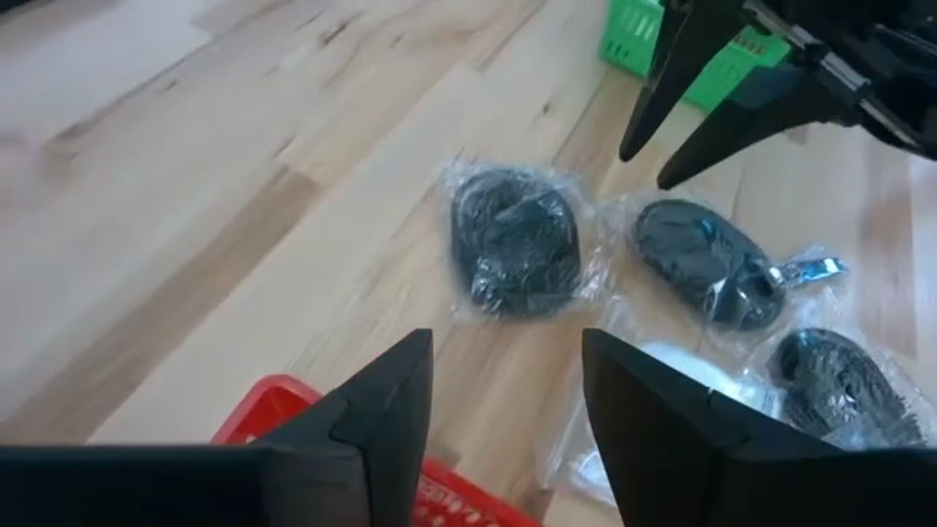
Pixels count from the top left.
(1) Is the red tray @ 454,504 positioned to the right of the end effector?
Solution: no
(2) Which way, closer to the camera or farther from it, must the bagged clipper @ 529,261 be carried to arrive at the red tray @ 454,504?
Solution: closer
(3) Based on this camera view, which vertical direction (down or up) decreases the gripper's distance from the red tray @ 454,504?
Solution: down
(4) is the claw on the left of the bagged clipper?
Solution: yes
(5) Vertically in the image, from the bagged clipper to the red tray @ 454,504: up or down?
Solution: down
